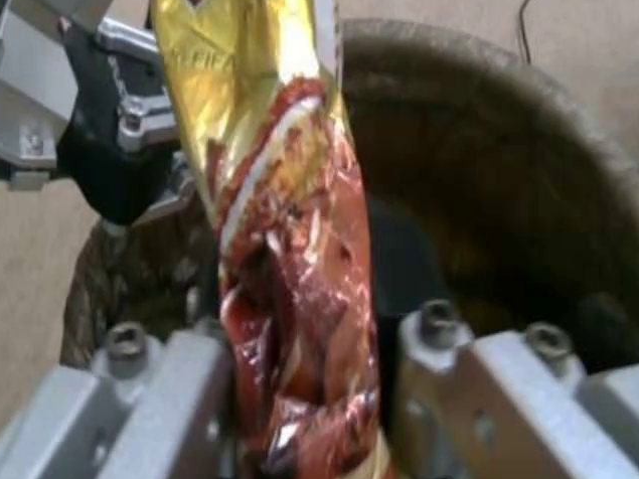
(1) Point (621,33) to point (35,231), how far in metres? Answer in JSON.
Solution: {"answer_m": 1.130}
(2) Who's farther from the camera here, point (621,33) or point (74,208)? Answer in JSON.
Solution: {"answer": "point (621,33)"}
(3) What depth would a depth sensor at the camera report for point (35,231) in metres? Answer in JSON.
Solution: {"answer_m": 0.806}
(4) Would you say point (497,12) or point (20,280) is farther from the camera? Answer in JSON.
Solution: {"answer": "point (497,12)"}
